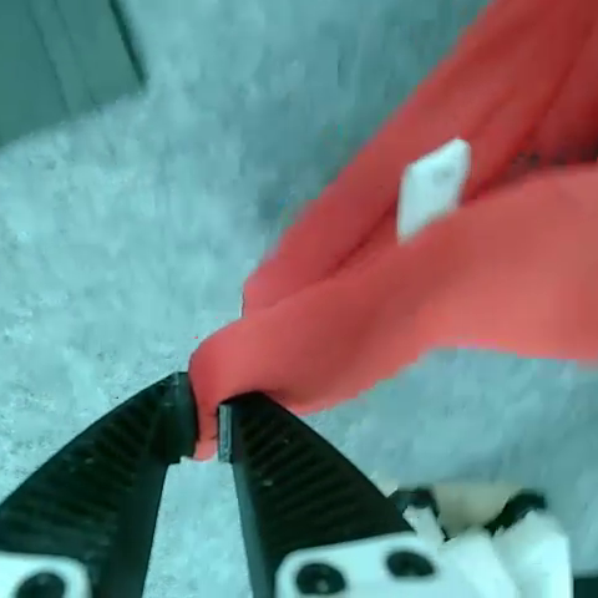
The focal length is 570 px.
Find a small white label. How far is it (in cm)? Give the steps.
Position in the image: (436, 188)
Opposite edges: (414, 162), (446, 213)
Span in the image = sqrt((446 - 414)**2 + (213 - 162)**2) = 60 px
Actual span ~ 1.5 cm
Distance = focal length * actual span / span in the image = 570 * 1.5 / 60 = 14.2 cm
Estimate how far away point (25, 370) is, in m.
0.179
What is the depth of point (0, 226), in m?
0.154
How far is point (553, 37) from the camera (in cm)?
12.9
